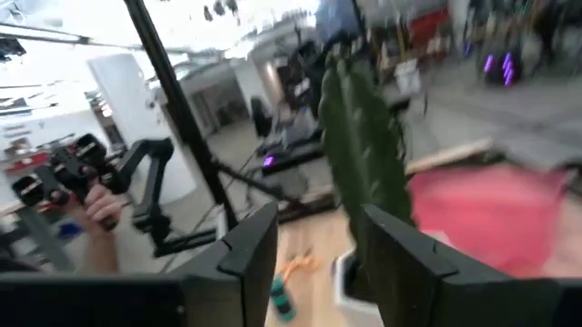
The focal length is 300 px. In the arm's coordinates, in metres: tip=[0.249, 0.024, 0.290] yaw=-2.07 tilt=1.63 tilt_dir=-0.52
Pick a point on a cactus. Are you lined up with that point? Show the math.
Cactus: at (365, 148)
Where the gripper would land, going straight down: below the picture
Error right in the picture ≈ 0.046 m
Error up in the picture ≈ 0.154 m
Picture right, in the arm's axes = (cos(yaw), sin(yaw)) = (cos(-2.07), sin(-2.07)) = (-0.479, -0.878)
Picture up, in the arm's axes = (-sin(yaw), cos(yaw)) = (0.878, -0.479)
Move = error right * picture right + error up * picture up = 0.046 * (-0.479, -0.878) + 0.154 * (0.878, -0.479) = (0.113, -0.114) m
Goal = tip + move = (0.249, 0.024) + (0.113, -0.114) = (0.362, -0.090) m
Length of the move = sqrt(0.113^2 + (-0.114)^2) = 0.161 m
Lined up (within 0.02 m)? 0.161 >= 0.02, so no
